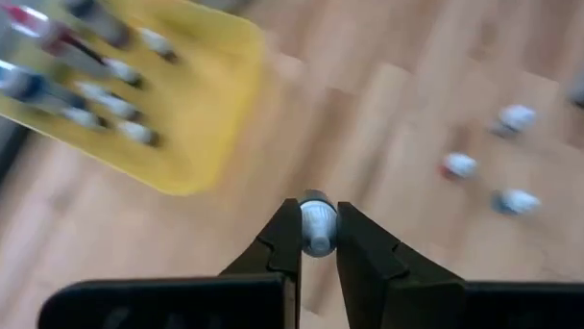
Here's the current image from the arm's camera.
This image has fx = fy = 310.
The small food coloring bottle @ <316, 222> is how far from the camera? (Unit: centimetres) approximately 9.5 cm
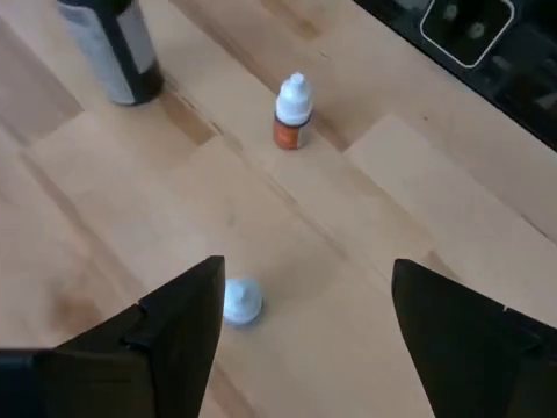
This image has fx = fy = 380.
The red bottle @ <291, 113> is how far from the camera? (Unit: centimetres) approximately 18.0 cm
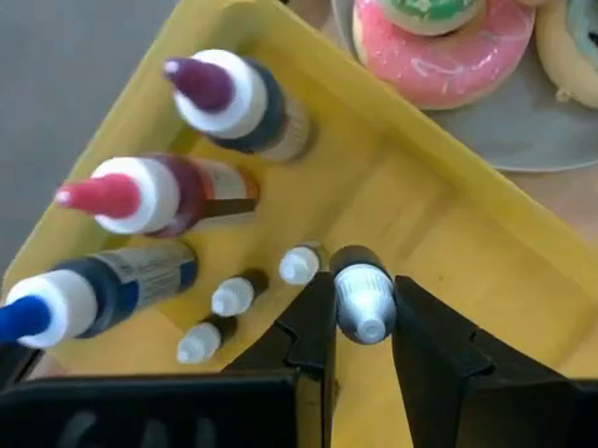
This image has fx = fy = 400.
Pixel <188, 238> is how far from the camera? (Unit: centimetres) approximately 24.6 cm
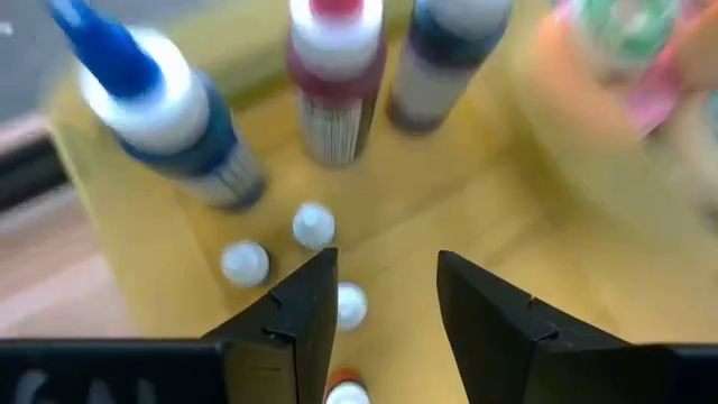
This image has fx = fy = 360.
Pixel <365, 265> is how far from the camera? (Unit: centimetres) approximately 18.1 cm
